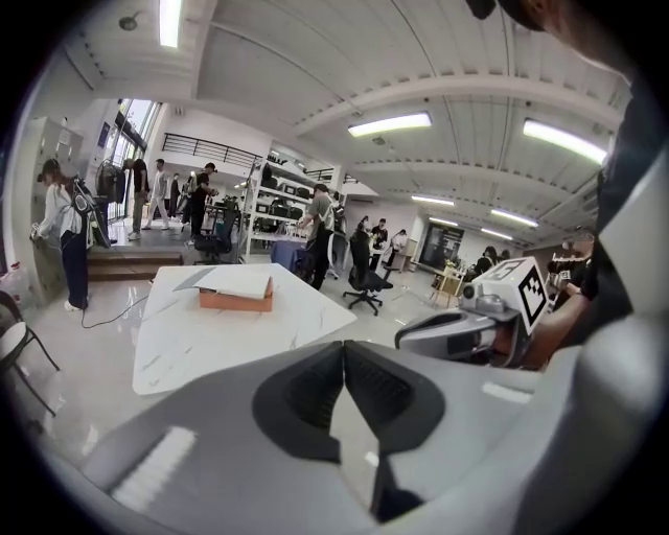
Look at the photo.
(1) Given 6 meters, is the point at (340, 154) nearer the camera than that? Reply YES or NO.
Solution: YES
(2) Say which is more distant from the camera: the notebook @ (233, 280) or the point at (412, 254).
Solution: the point at (412, 254)
(3) How distant is the point at (393, 224) from the notebook @ (233, 280)? In metres, please.
Solution: 5.5 meters
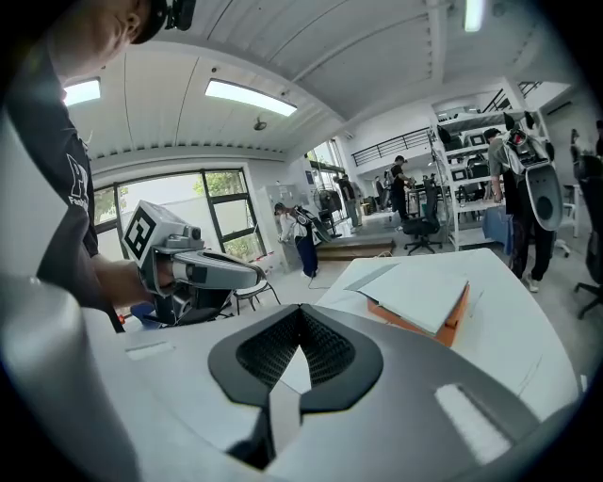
(4) Given 0.16 meters, is the notebook @ (425, 294) nearer the camera than that? Reply YES or NO.
Solution: NO
(5) Say which is more distant from the camera: the point at (284, 134) or the point at (431, 272).
Solution: the point at (284, 134)
(6) How distant is the notebook @ (425, 294) from the point at (282, 191)? In metres, please.
Solution: 3.0 meters
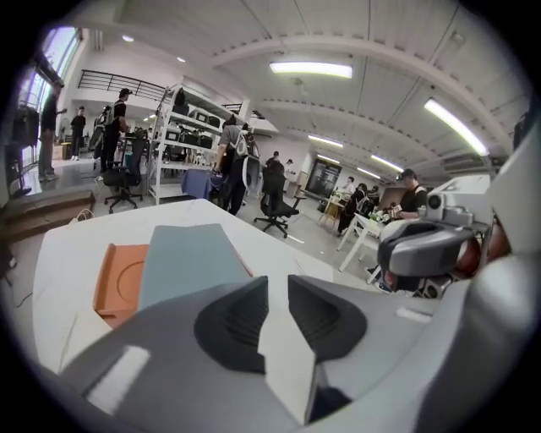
(7) Given 0.077 meters, is the grey-blue notebook @ (183, 261) nearer the camera than that? Reply YES or NO.
Solution: NO
(8) Say which is more distant from the camera: the point at (363, 222) or the point at (239, 244).
Solution: the point at (363, 222)
(9) How distant is the point at (239, 244) from the grey-blue notebook @ (183, 261)? In metres, please.
Solution: 0.2 meters
